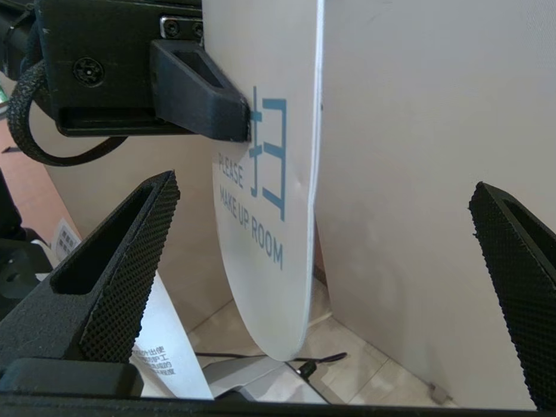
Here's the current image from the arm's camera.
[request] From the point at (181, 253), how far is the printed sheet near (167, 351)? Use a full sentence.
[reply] The segment joining the point at (181, 253) and the printed sheet near (167, 351) has a length of 62.9 centimetres.
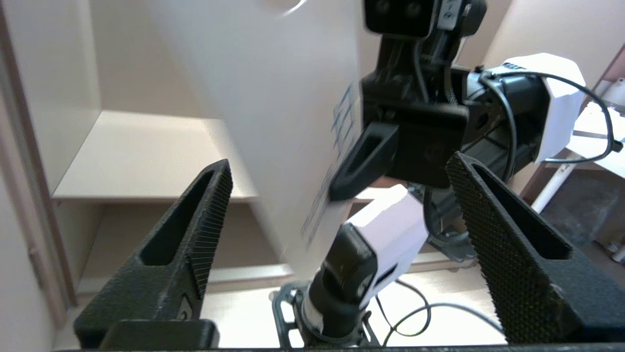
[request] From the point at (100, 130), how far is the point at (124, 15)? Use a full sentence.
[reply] The segment joining the point at (100, 130) and the point at (124, 15) has a length of 31.1 centimetres.
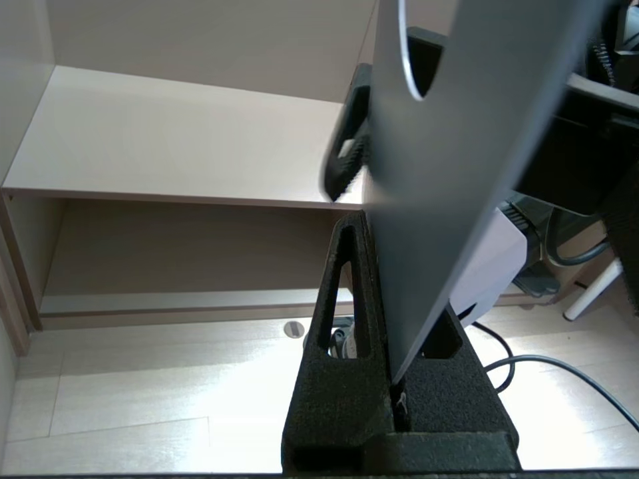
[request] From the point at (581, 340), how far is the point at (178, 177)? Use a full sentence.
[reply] The segment joining the point at (581, 340) and the point at (178, 177) has a length of 122.0 centimetres.
